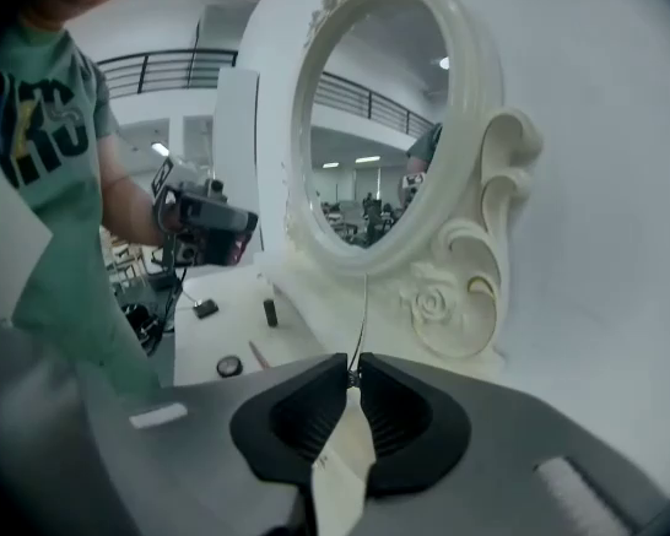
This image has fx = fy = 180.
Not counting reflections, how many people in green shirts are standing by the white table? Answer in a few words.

Just one person

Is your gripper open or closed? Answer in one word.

Closed

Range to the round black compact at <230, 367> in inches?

12.3

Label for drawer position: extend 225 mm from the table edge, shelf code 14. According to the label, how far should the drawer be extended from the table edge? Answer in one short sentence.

The drawer should be extended 225 mm.

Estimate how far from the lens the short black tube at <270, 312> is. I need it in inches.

16.8

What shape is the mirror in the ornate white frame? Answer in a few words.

An upright oval

